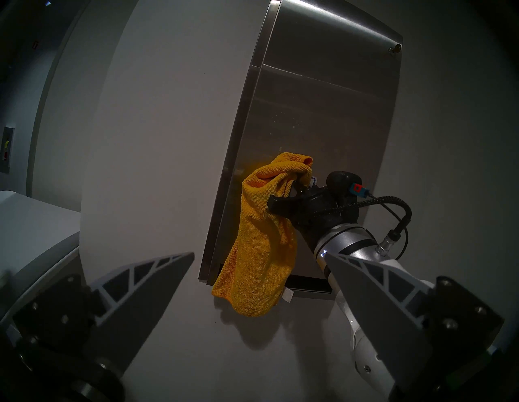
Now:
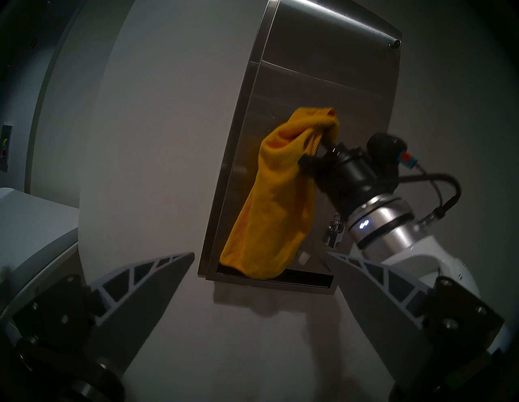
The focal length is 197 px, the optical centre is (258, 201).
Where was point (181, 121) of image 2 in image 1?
[182, 124]
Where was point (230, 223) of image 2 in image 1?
[231, 226]
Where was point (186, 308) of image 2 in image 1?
[187, 312]
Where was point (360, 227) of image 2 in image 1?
moved
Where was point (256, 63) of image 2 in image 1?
[257, 67]
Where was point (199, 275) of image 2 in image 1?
[200, 280]
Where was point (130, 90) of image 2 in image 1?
[132, 93]
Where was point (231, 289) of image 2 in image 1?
hidden
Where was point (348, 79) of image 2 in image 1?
[350, 83]
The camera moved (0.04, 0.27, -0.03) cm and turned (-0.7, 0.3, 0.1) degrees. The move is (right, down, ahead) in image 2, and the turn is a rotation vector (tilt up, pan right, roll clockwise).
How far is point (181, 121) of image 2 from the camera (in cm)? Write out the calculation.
In image 1: (182, 124)
Lens distortion: small
Corrected for the turn = (182, 124) rotated by (0.7, -0.3, -0.1) degrees = (180, 121)
Parallax in x = 180 - 181 = -1 px, too small to triangulate
Estimated depth ≈ 36.7 cm
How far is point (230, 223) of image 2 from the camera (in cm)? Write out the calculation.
In image 1: (231, 226)
Lens distortion: small
Corrected for the turn = (231, 226) rotated by (0.7, -0.3, -0.1) degrees = (230, 224)
Parallax in y = 224 - 223 = 1 px, too small to triangulate
Estimated depth ≈ 37.6 cm
